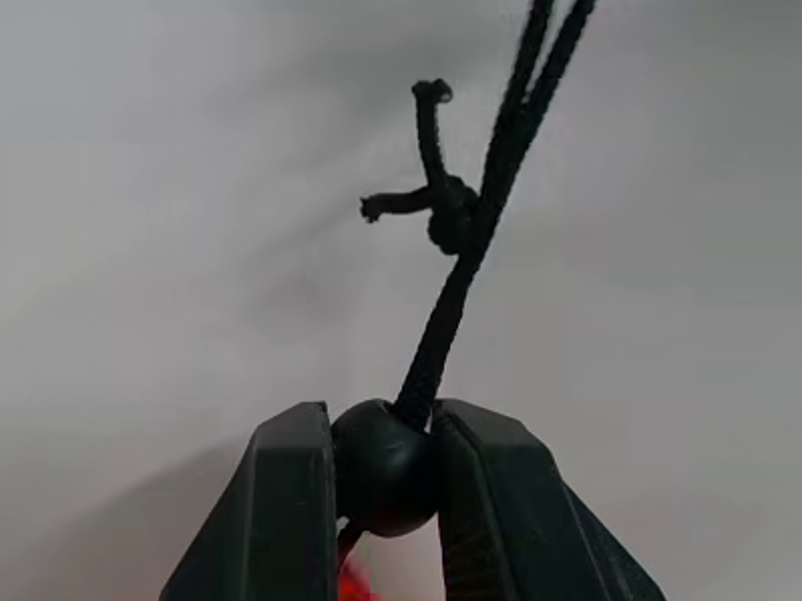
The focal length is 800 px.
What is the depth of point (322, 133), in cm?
14.7
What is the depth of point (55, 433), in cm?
13.0
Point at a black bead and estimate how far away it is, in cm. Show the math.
Pixel: (384, 469)
Edge pixels: (379, 400), (389, 534)
Apparent size = √((389 − 379)² + (534 − 400)²) = 134 px
Physical size ≈ 1.6 cm
Depth = focal length × physical size ÷ apparent size = 800 × 1.6 ÷ 134 = 9.6 cm
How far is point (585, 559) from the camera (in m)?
0.07
